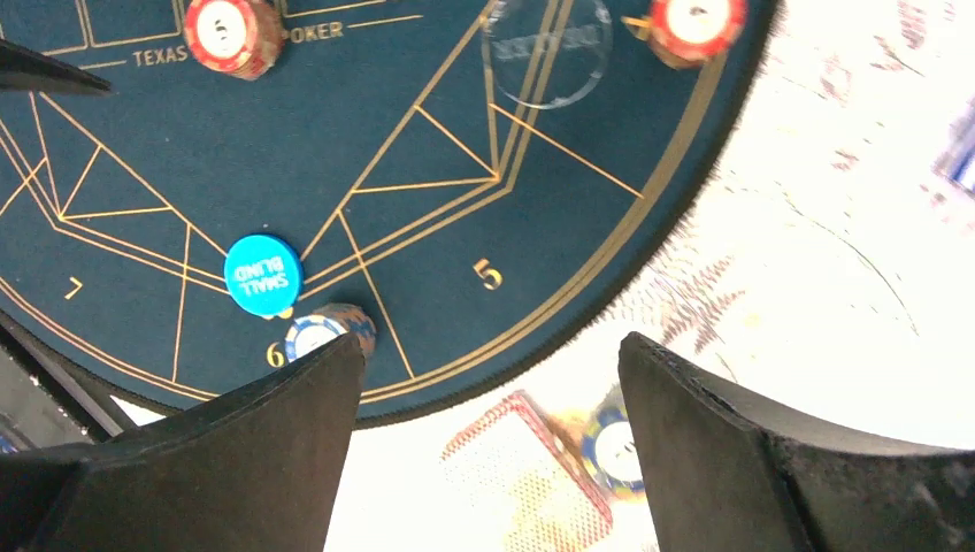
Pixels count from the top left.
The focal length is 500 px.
To reach the red-edged chip at (699, 25), the blue disc at (262, 265) would have to move horizontally in the image, toward the right.
In image terms, the vertical direction the blue disc at (262, 265) must move to reach the red-edged chip at (699, 25) is up.
